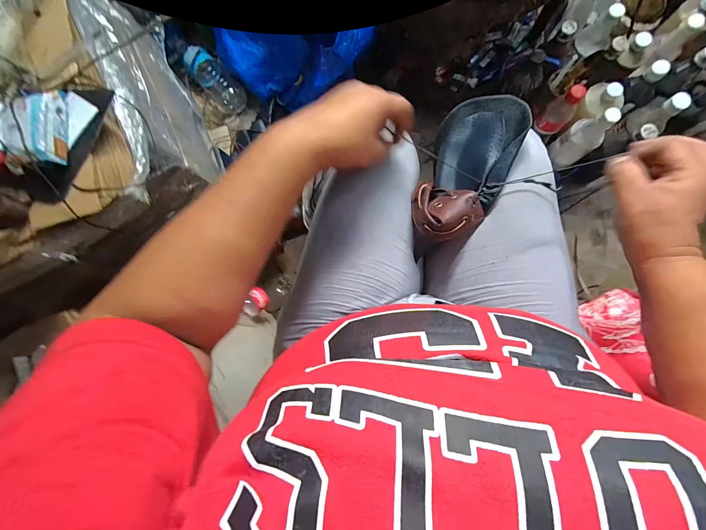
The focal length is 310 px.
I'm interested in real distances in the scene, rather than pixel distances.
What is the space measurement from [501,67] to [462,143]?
51.7 cm

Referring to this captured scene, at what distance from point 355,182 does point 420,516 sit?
0.297 meters

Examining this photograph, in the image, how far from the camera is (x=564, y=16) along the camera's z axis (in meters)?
0.665

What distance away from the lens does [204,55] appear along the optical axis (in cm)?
81.5

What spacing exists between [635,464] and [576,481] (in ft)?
0.083

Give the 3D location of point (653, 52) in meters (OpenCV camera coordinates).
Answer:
(0.635, -0.449, 0.648)

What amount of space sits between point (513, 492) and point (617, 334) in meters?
0.411

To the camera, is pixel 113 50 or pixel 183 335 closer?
pixel 183 335

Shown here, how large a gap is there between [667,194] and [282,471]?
1.187ft

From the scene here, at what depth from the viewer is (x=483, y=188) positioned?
32.0cm

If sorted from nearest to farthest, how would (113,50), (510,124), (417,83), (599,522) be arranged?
(599,522)
(510,124)
(113,50)
(417,83)

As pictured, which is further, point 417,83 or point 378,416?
point 417,83

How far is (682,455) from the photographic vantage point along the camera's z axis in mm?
123

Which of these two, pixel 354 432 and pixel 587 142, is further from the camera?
pixel 587 142

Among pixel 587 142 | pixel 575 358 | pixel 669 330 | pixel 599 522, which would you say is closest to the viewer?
pixel 599 522

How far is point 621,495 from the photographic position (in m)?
0.114

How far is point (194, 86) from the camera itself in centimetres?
86.2

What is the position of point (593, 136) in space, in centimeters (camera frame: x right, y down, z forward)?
(49.4, -26.3, 62.9)

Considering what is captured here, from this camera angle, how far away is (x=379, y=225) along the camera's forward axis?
1.117 feet

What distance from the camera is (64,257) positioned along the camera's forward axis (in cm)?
37.2

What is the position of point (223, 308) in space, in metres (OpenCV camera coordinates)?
(-0.101, 0.034, 0.240)

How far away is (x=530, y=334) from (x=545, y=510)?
0.398 feet

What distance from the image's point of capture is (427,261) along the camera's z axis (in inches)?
15.37
